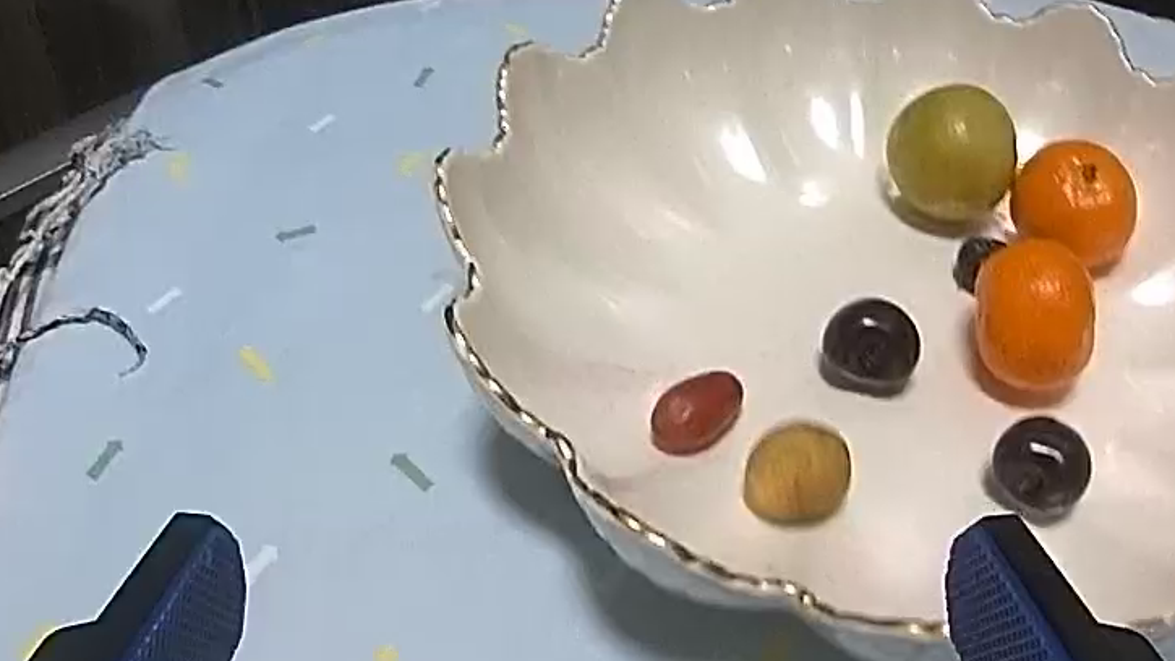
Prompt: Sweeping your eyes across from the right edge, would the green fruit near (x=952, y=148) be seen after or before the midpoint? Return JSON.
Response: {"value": "before"}

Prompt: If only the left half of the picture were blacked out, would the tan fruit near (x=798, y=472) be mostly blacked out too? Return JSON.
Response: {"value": "no"}

